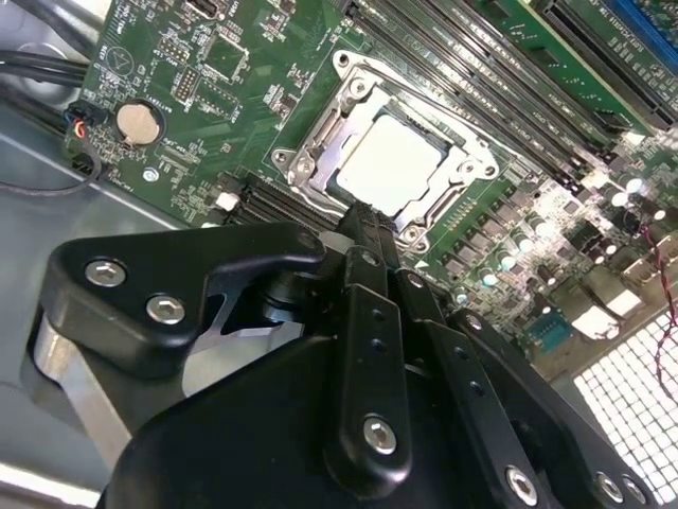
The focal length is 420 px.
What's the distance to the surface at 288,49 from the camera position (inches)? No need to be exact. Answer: 7in, roughly.
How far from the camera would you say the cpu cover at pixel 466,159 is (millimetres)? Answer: 212mm from the camera.
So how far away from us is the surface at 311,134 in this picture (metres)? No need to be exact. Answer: Estimated at 0.21m.
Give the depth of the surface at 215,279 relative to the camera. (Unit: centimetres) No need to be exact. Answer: That's 9cm.
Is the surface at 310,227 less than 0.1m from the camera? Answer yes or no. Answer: no
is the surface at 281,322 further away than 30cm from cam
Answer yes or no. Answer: no
